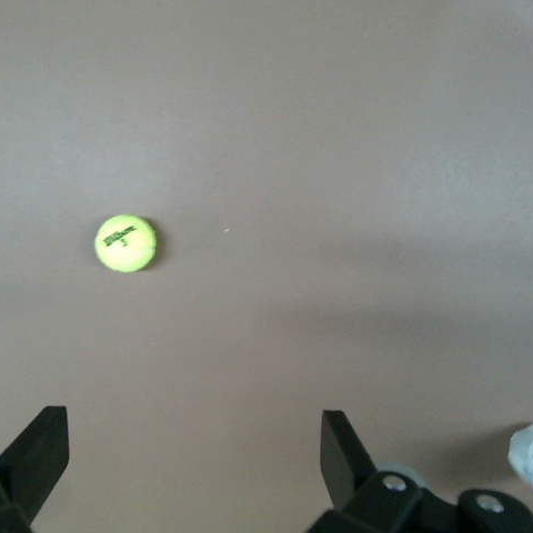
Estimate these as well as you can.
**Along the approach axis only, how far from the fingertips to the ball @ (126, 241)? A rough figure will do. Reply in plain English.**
Depth-wise, along the approach, the ball @ (126, 241) lies in front of the fingers by 33 cm.

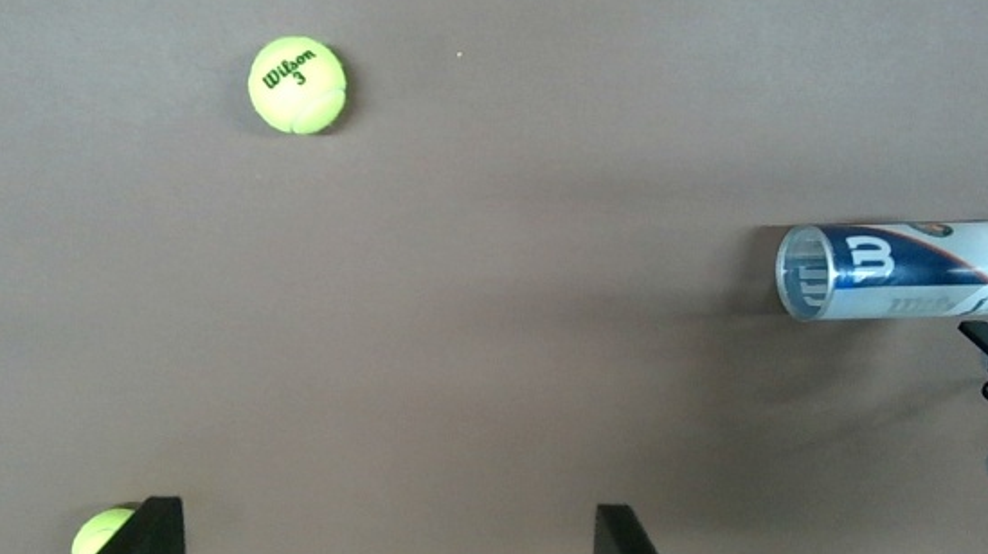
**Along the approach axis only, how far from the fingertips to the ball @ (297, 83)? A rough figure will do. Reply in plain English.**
Depth-wise, along the approach, the ball @ (297, 83) lies in front of the fingers by 33 cm.

